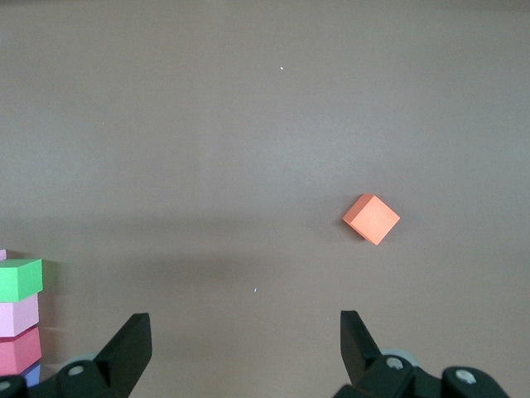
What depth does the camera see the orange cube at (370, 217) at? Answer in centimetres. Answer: 52.9 centimetres
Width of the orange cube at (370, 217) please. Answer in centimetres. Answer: 7.2 centimetres
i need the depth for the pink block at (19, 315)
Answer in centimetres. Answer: 54.7 centimetres
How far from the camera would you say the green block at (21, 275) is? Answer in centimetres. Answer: 53.9 centimetres
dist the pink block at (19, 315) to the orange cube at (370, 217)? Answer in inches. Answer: 24.5 inches
